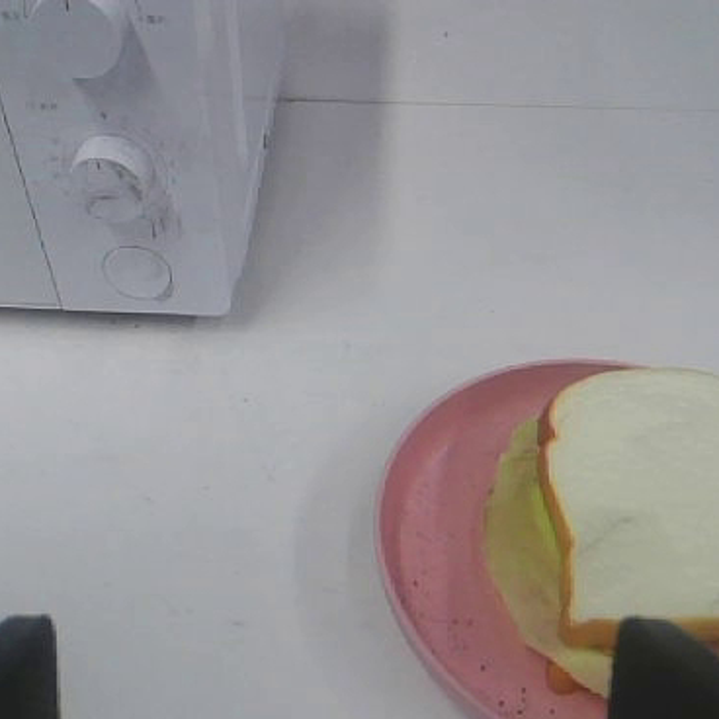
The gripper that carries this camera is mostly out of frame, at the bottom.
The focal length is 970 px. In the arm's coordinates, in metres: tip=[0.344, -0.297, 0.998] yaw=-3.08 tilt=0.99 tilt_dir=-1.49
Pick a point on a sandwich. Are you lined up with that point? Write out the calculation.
Sandwich: pixel (643, 499)
Spot straight below the gripper: below the picture
Error right in the picture: about 0.130 m
Error up in the picture: about 0.169 m
Picture right, in the arm's axes = (cos(yaw), sin(yaw)) = (cos(-3.08), sin(-3.08)) = (-0.998, -0.062)
Picture up, in the arm's axes = (-sin(yaw), cos(yaw)) = (0.062, -0.998)
Move = error right * picture right + error up * picture up = 0.130 * (-0.998, -0.062) + 0.169 * (0.062, -0.998) = (-0.119, -0.177) m
Target = tip + move = (0.344, -0.297) + (-0.119, -0.177) = (0.225, -0.474) m
Length of the move = sqrt((-0.119)^2 + (-0.177)^2) = 0.213 m
Lined up (within 0.02 m)? 0.213 >= 0.02, so no
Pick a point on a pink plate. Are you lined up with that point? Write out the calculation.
Pink plate: pixel (458, 624)
Spot straight below the gripper: below the picture
Error right in the picture: about 0.056 m
Error up in the picture: about 0.137 m
Picture right, in the arm's axes = (cos(yaw), sin(yaw)) = (cos(-3.08), sin(-3.08)) = (-0.998, -0.062)
Picture up, in the arm's axes = (-sin(yaw), cos(yaw)) = (0.062, -0.998)
Move = error right * picture right + error up * picture up = 0.056 * (-0.998, -0.062) + 0.137 * (0.062, -0.998) = (-0.047, -0.140) m
Target = tip + move = (0.344, -0.297) + (-0.047, -0.140) = (0.297, -0.437) m
Length of the move = sqrt((-0.047)^2 + (-0.140)^2) = 0.148 m
Lined up (within 0.02 m)? 0.148 >= 0.02, so no
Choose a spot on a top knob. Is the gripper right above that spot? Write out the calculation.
Top knob: pixel (84, 34)
Spot straight below the gripper: below the picture
Error right in the picture: about -0.098 m
Error up in the picture: about 0.316 m
Picture right, in the arm's axes = (cos(yaw), sin(yaw)) = (cos(-3.08), sin(-3.08)) = (-0.998, -0.062)
Picture up, in the arm's axes = (-sin(yaw), cos(yaw)) = (0.062, -0.998)
Move = error right * picture right + error up * picture up = -0.098 * (-0.998, -0.062) + 0.316 * (0.062, -0.998) = (0.117, -0.309) m
Target = tip + move = (0.344, -0.297) + (0.117, -0.309) = (0.461, -0.606) m
Length of the move = sqrt(0.117^2 + (-0.309)^2) = 0.330 m
Lined up (within 0.02 m)? 0.330 >= 0.02, so no
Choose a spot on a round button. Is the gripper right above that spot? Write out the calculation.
Round button: pixel (139, 274)
Spot straight below the gripper: below the picture
Error right in the picture: about -0.099 m
Error up in the picture: about 0.324 m
Picture right, in the arm's axes = (cos(yaw), sin(yaw)) = (cos(-3.08), sin(-3.08)) = (-0.998, -0.062)
Picture up, in the arm's axes = (-sin(yaw), cos(yaw)) = (0.062, -0.998)
Move = error right * picture right + error up * picture up = -0.099 * (-0.998, -0.062) + 0.324 * (0.062, -0.998) = (0.119, -0.317) m
Target = tip + move = (0.344, -0.297) + (0.119, -0.317) = (0.463, -0.614) m
Length of the move = sqrt(0.119^2 + (-0.317)^2) = 0.339 m
Lined up (within 0.02 m)? 0.339 >= 0.02, so no
